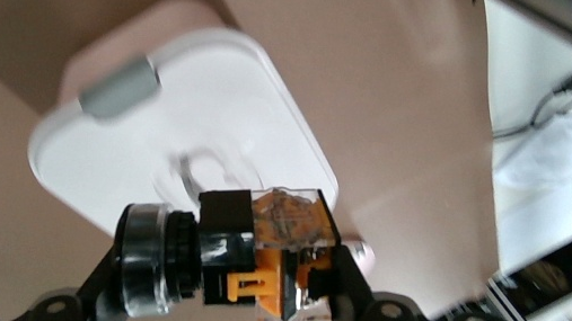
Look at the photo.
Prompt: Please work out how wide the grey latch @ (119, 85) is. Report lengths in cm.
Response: Approx. 3.3 cm

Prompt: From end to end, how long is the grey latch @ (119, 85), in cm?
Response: Approx. 6.9 cm

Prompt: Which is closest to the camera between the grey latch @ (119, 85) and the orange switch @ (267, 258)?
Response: The orange switch

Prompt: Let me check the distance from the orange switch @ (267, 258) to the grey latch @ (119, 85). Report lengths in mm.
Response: Approx. 261 mm

